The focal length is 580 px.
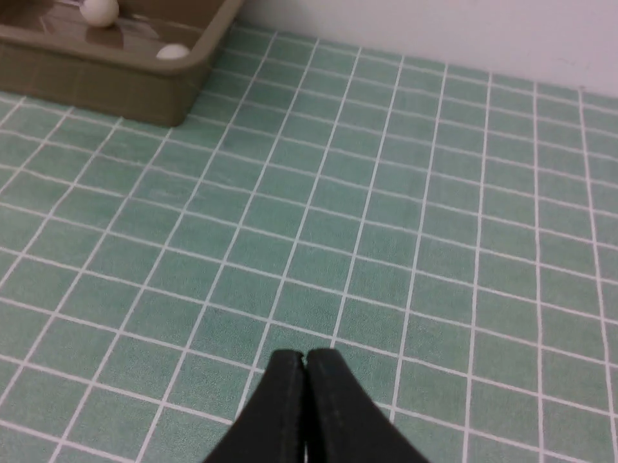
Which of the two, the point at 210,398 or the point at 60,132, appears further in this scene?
the point at 60,132

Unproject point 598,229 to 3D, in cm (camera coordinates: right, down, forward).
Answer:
(25.2, -0.1, 52.2)

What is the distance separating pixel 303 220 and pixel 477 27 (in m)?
0.314

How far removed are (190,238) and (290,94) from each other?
216 mm

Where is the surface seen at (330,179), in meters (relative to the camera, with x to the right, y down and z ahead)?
(0.019, -0.047, 0.528)

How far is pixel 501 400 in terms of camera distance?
402mm

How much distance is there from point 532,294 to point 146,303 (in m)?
0.297

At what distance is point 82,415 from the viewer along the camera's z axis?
36.1 centimetres

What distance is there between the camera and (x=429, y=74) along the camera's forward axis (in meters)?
0.655

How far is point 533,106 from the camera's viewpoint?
2.087 feet

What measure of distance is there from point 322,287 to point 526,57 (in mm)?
383

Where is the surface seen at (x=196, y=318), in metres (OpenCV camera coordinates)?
(-0.081, 0.063, 0.417)

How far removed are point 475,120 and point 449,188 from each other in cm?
11.2

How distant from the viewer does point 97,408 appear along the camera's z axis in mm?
365

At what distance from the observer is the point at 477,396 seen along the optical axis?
402mm

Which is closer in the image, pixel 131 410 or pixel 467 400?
pixel 131 410

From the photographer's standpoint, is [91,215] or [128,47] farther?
[128,47]

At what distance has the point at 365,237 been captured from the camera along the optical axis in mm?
486

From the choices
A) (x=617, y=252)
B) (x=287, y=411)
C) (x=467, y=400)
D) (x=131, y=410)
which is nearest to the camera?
(x=287, y=411)

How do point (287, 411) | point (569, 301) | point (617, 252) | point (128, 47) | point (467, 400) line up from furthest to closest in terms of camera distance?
point (128, 47), point (617, 252), point (569, 301), point (467, 400), point (287, 411)

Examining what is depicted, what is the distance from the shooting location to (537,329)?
17.52 inches

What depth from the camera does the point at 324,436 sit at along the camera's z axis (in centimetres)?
8.5
